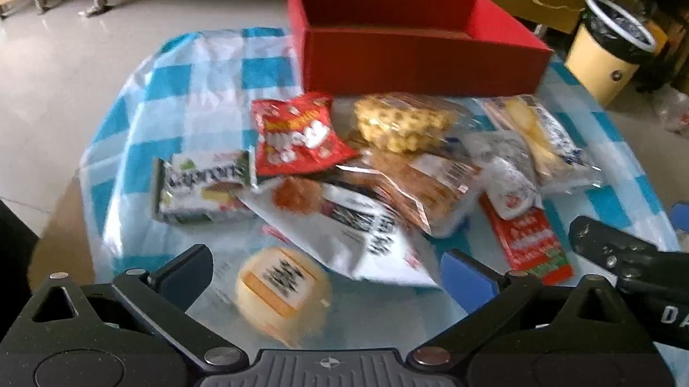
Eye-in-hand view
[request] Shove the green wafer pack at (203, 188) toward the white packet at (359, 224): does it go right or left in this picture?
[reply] Right.
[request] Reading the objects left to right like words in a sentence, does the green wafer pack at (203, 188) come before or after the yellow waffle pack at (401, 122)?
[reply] Before.
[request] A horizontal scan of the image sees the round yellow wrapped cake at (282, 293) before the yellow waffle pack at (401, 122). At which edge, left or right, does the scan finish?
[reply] Right.
